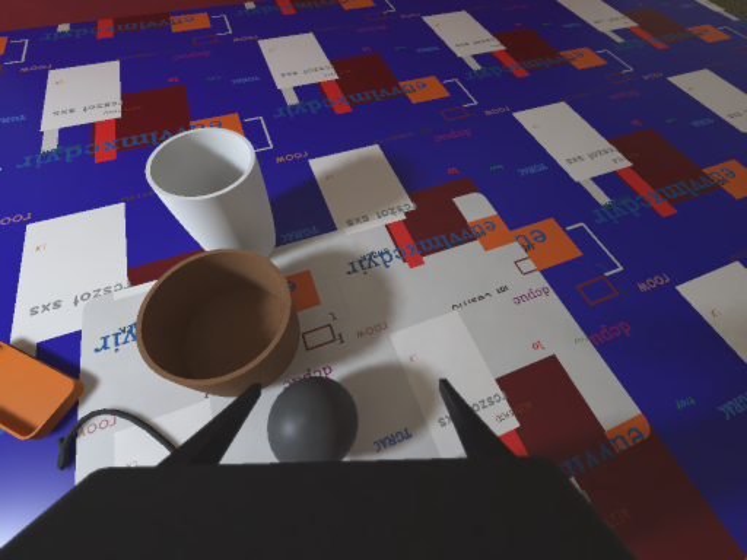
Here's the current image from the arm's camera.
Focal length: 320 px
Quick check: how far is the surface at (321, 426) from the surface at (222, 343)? 154 mm
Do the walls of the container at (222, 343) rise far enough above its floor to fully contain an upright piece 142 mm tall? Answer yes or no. no
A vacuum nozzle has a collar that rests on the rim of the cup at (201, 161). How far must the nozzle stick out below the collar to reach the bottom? 120 mm
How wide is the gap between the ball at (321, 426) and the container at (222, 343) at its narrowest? 22 mm
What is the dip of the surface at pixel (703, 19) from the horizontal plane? 0 degrees
